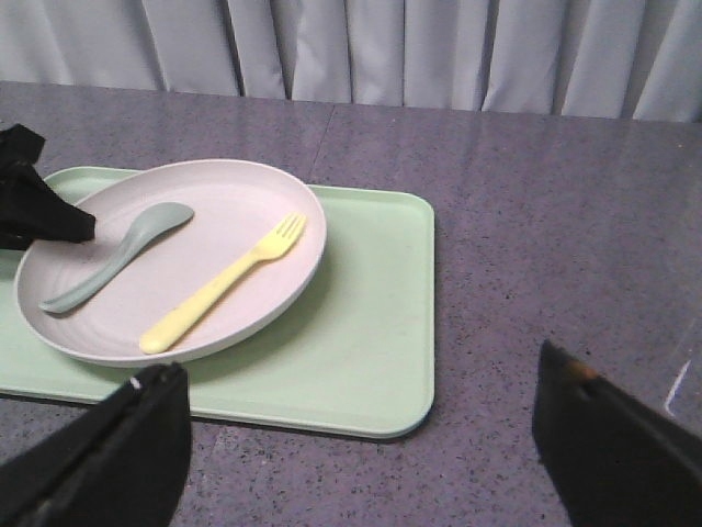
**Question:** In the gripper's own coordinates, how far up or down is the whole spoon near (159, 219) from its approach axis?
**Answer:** 6.7cm down

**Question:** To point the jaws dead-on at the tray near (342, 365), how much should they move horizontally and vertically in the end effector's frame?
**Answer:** 0.8cm left / 12.7cm down

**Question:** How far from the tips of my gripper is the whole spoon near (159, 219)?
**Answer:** ~39.0cm

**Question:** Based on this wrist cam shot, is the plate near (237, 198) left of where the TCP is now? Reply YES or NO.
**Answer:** YES

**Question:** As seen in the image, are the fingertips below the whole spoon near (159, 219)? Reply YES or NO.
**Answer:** YES

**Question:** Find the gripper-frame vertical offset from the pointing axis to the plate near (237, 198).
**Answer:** 5.7cm down

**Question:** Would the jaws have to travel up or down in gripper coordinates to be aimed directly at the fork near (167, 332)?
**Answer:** down

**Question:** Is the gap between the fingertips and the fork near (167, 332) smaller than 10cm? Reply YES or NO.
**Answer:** NO

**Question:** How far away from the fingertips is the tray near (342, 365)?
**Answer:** ~24.8cm

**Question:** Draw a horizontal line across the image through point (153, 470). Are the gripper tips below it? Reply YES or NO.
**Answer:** NO

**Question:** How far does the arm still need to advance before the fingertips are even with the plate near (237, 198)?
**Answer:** ~38.0cm

